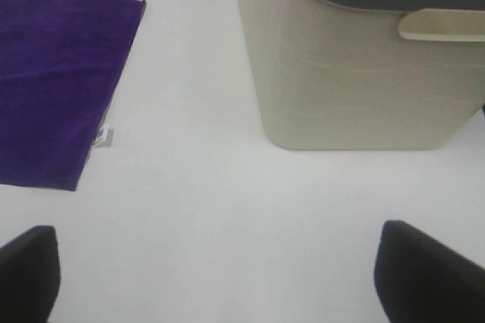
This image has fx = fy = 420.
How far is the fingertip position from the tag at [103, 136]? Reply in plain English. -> It's 34.2 cm.
